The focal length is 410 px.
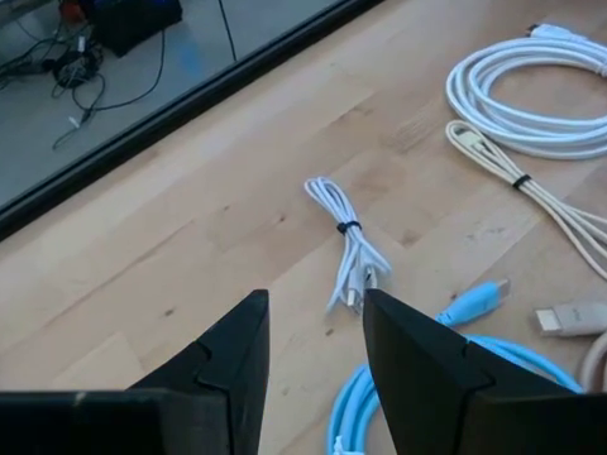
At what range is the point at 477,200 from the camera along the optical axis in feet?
1.03

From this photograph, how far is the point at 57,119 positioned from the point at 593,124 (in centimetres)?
226.3

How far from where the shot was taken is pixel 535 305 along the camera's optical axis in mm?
265

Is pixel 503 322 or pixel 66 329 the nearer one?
pixel 503 322

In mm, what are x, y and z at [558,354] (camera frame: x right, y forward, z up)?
(148, 246, -74)

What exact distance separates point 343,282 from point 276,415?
9.3 cm

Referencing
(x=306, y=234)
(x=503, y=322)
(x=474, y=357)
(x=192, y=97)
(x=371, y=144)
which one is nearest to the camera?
(x=474, y=357)

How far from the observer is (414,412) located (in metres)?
0.08

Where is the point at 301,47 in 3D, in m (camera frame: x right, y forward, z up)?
(-0.003, 0.458, 0.201)

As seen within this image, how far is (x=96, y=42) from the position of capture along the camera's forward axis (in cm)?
229.8

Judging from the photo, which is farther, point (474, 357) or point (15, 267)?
point (15, 267)

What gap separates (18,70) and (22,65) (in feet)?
0.14

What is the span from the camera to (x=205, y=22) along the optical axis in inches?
90.52

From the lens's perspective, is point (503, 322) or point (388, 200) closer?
point (503, 322)

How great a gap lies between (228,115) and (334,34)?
0.530ft

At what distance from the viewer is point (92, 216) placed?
363mm

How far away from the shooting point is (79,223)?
36.0cm

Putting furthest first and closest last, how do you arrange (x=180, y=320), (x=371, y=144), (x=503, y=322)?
(x=371, y=144), (x=180, y=320), (x=503, y=322)

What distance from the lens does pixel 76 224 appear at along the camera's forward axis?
360mm

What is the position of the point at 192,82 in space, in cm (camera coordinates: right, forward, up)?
(-54.1, 197.1, 70.6)

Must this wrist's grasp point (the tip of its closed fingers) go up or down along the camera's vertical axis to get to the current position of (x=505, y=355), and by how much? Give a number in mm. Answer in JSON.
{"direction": "down", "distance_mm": 52}

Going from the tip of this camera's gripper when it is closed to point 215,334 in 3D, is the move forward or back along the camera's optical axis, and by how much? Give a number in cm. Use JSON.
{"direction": "back", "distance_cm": 3.3}

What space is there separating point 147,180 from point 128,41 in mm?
2282

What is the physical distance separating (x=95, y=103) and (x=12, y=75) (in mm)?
803

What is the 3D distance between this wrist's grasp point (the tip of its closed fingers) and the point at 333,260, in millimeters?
193

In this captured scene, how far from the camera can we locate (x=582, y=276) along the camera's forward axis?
0.891 ft

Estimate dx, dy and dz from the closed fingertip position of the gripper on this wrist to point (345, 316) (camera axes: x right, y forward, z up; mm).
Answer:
(25, 167, -40)
